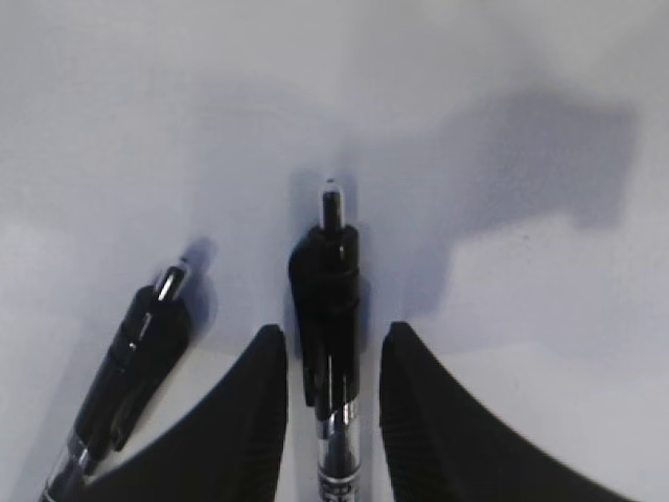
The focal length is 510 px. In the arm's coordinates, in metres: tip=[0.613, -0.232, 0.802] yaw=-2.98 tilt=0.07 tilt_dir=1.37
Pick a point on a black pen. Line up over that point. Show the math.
Black pen: pixel (152, 337)
Where the gripper would land: (331, 339)
Gap right in the image ≈ -0.040 m
Gap up in the image ≈ 0.002 m
Image right, in the arm's axes = (cos(yaw), sin(yaw)) = (cos(-2.98), sin(-2.98)) = (-0.987, -0.161)
Image up, in the arm's axes = (-sin(yaw), cos(yaw)) = (0.161, -0.987)
Move = gap right × image right + gap up × image up = -0.040 × (-0.987, -0.161) + 0.002 × (0.161, -0.987) = (0.040, 0.004) m
New position = tip + move = (0.613, -0.232) + (0.040, 0.004) = (0.653, -0.228) m
Length of the move = √(0.040² + 0.004²) = 0.040 m
Lined up already (within 0.02 m)? 0.040 ≥ 0.02, so no
